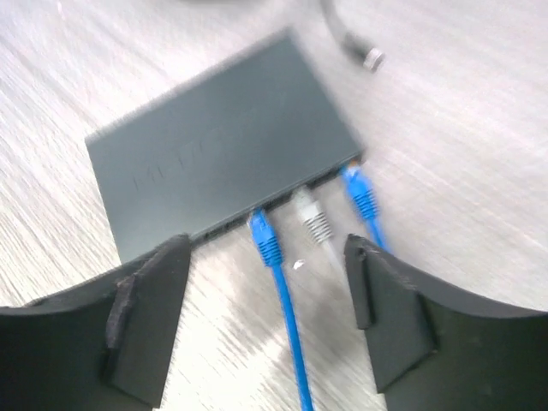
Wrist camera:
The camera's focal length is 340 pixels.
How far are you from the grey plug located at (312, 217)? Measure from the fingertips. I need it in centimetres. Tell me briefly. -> Roughly 4.9 cm.
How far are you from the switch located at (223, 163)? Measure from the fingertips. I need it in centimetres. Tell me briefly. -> Roughly 7.4 cm.
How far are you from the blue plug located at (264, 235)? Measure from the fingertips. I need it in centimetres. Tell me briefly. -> Roughly 4.4 cm.
